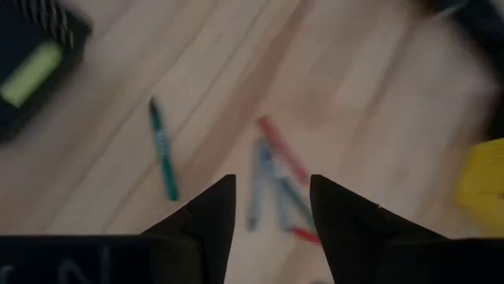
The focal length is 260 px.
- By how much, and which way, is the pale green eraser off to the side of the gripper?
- Left 0.160 m.
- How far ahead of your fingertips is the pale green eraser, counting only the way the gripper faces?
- 0.091 m.
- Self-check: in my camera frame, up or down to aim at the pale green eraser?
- Up.
